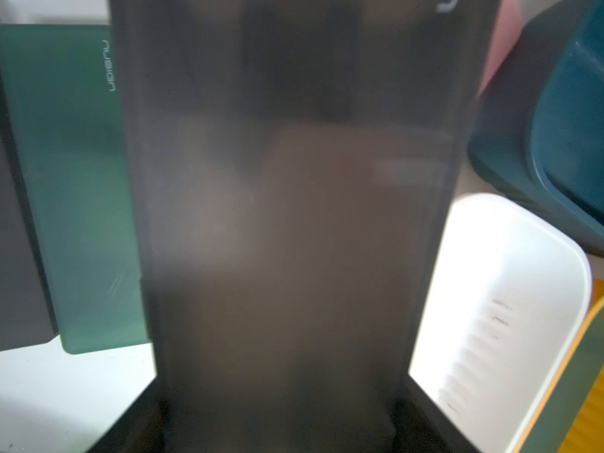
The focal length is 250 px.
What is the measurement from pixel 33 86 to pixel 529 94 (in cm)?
31.3

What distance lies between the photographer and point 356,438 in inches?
2.72

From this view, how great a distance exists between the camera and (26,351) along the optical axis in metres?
0.18

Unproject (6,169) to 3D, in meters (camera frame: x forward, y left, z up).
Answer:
(0.137, 0.177, 0.032)

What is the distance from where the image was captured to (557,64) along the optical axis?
0.17 metres

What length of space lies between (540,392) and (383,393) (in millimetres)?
243

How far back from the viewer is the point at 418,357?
268mm

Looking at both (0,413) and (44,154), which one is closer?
(44,154)

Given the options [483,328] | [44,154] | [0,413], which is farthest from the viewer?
[483,328]

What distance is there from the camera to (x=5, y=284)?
5.77 inches

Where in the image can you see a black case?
[296, 235]

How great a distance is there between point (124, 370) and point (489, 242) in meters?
0.34

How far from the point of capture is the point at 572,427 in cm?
30.2

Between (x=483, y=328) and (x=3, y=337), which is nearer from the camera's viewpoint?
(x=3, y=337)

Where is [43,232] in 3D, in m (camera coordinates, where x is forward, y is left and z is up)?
(0.148, 0.164, -0.004)

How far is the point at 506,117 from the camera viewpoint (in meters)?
0.20

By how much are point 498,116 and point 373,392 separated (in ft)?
0.73

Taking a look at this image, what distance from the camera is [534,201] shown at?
0.729ft
